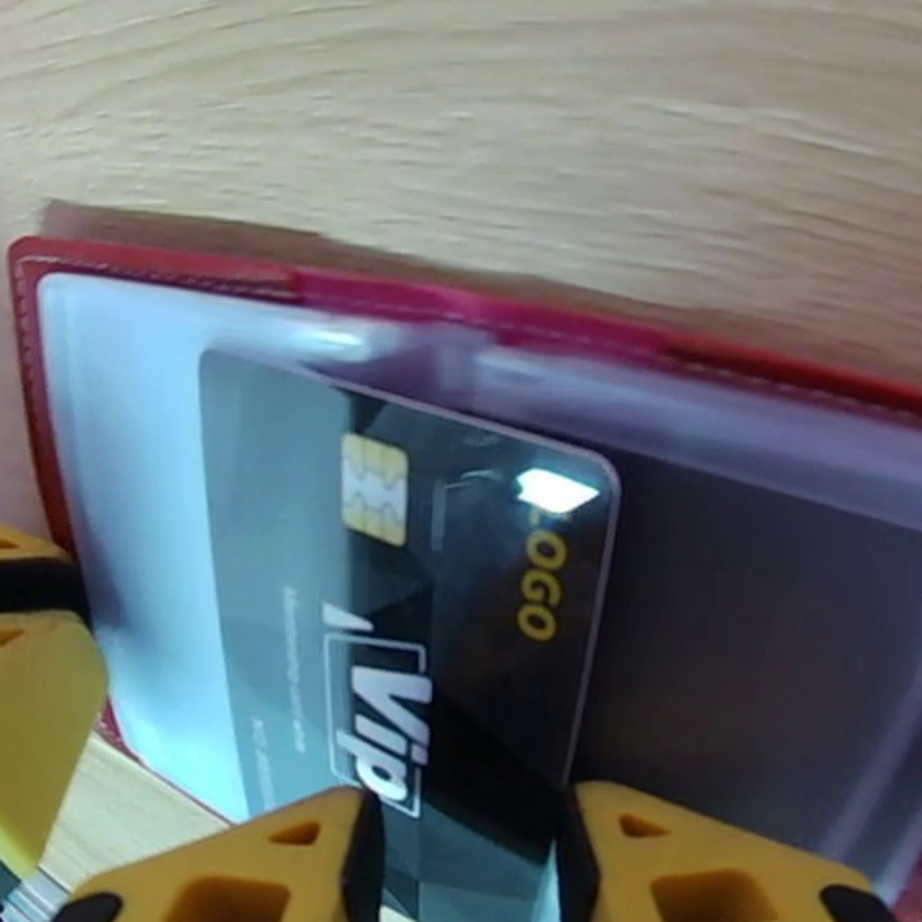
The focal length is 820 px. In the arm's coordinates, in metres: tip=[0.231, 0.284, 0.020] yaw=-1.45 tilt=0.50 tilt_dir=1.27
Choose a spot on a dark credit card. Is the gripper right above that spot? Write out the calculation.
Dark credit card: at (413, 556)
Going straight down, the gripper lands at: (486, 806)
Error right in the picture ≈ -0.009 m
Error up in the picture ≈ 0.033 m
Picture right, in the arm's axes = (cos(yaw), sin(yaw)) = (cos(-1.45), sin(-1.45)) = (0.121, -0.993)
Picture up, in the arm's axes = (-sin(yaw), cos(yaw)) = (0.993, 0.121)
Move = error right × picture right + error up × picture up = -0.009 × (0.121, -0.993) + 0.033 × (0.993, 0.121) = (0.032, 0.013) m
New position = tip + move = (0.231, 0.284) + (0.032, 0.013) = (0.263, 0.297) m
Length of the move = √(0.032² + 0.013²) = 0.035 m
Lined up (within 0.02 m)? 0.035 ≥ 0.02, so no
